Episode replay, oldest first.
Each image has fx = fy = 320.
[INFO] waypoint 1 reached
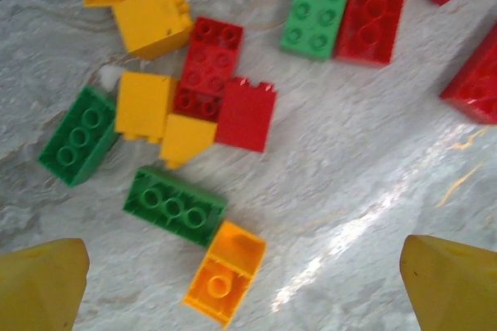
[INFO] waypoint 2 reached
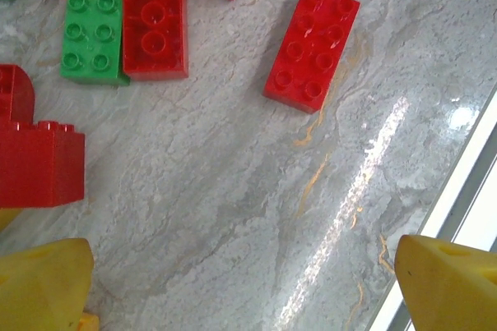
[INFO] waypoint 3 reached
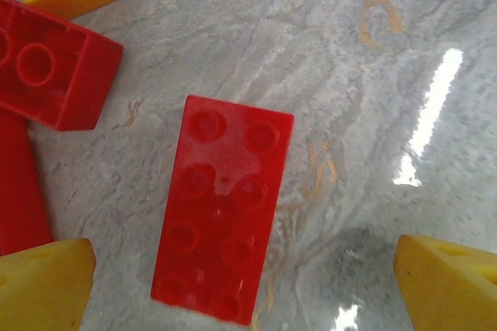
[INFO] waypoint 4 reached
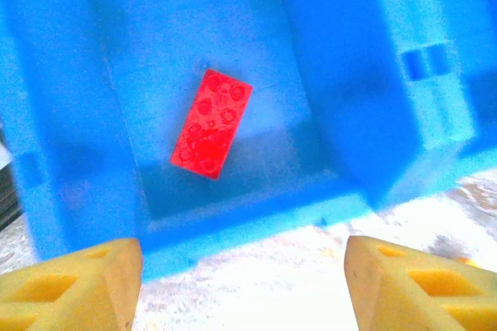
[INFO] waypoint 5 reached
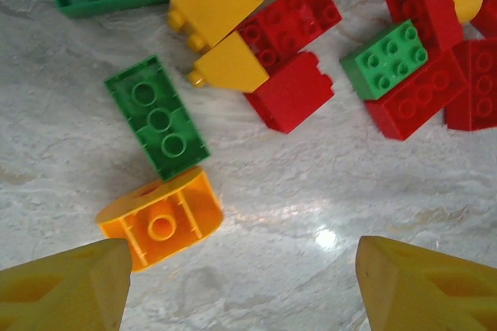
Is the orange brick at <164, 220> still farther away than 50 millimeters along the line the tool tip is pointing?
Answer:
yep
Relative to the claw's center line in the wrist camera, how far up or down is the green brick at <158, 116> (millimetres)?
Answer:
up: 3 millimeters
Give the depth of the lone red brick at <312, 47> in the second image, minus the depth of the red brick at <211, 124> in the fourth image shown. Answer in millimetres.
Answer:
-29 millimeters
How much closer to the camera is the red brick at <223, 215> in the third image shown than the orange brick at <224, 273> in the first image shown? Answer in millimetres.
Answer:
102 millimeters
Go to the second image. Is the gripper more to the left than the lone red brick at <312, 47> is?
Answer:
yep
